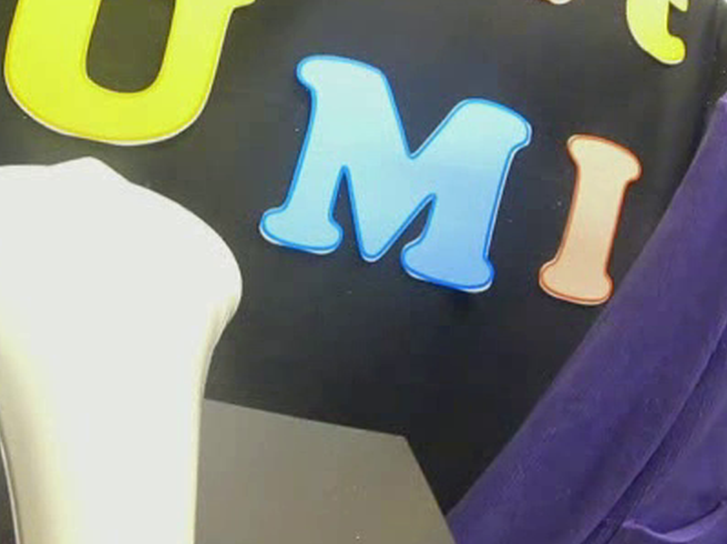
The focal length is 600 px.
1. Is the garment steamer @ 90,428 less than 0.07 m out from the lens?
No
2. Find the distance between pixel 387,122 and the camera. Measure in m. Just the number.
0.814
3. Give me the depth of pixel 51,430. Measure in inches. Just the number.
3.9
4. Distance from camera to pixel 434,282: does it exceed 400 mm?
Yes
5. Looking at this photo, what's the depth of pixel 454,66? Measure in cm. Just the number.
82.8
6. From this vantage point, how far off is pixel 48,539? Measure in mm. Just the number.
92
